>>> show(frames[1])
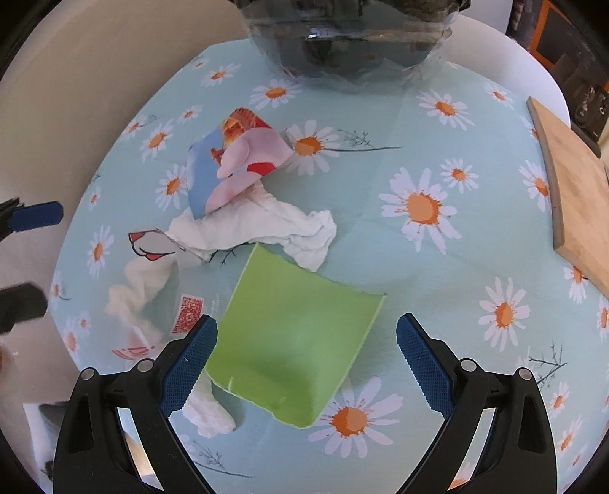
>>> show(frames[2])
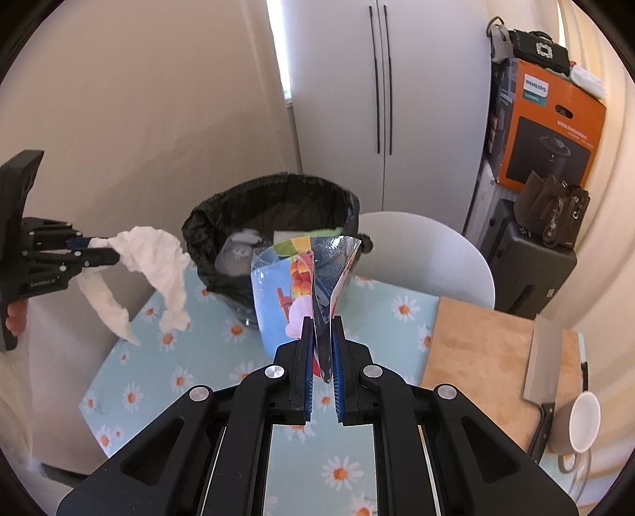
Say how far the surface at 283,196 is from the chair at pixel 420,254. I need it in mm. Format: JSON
{"result_mm": 301}
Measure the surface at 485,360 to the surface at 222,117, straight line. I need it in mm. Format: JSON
{"result_mm": 857}
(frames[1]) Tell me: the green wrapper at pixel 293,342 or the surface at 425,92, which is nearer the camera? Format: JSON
{"result": "green wrapper at pixel 293,342"}
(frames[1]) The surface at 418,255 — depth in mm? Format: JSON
{"result_mm": 143}
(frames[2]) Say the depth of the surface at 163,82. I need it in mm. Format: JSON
{"result_mm": 382}
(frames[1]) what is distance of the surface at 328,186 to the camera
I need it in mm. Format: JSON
{"result_mm": 167}
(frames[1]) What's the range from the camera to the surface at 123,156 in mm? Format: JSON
{"result_mm": 238}
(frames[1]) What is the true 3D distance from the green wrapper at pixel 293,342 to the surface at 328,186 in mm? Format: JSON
{"result_mm": 111}
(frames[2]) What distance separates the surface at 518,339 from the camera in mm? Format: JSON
{"result_mm": 301}
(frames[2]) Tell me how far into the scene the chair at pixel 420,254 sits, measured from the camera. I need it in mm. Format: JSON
{"result_mm": 482}
